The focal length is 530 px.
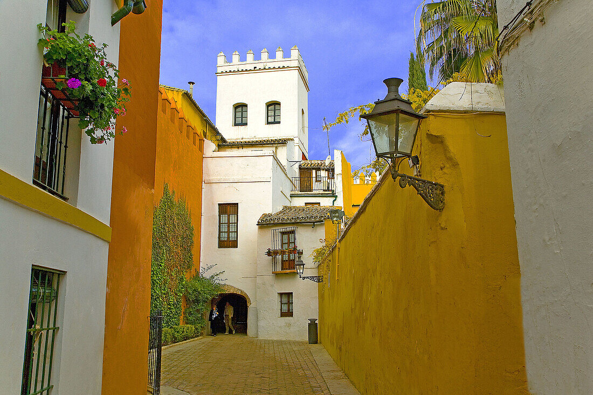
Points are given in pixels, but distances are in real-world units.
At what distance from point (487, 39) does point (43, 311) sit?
19.7ft

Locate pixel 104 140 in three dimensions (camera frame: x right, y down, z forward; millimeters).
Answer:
(-1791, -531, 4934)

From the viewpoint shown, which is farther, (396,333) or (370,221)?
(370,221)

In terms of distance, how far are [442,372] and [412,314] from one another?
96cm

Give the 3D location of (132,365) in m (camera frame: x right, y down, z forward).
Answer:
(-2.09, 2.13, 6.71)

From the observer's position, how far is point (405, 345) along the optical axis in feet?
18.5

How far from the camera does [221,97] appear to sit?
36.7 meters

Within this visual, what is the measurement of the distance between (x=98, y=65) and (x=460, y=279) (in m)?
3.54

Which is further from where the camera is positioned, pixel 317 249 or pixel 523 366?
pixel 317 249

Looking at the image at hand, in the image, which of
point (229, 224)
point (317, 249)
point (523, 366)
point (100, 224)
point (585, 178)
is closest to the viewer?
point (585, 178)

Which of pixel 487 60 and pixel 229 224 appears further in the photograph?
pixel 229 224

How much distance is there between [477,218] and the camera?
4.30m

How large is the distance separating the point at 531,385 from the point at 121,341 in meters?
4.64

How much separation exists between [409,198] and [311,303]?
18.0 m

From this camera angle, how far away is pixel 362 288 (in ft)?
28.8

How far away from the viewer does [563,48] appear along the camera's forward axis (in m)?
3.12

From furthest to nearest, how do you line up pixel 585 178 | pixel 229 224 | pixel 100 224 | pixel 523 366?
pixel 229 224 > pixel 100 224 > pixel 523 366 > pixel 585 178

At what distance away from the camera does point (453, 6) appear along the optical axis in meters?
6.84

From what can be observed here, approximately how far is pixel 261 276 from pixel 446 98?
20.1 meters

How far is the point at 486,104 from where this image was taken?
458cm

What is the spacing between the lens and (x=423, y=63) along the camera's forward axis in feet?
25.0

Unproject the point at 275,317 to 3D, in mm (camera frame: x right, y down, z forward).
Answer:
(-941, 5323, 23328)

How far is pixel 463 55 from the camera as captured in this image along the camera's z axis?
26.0 ft
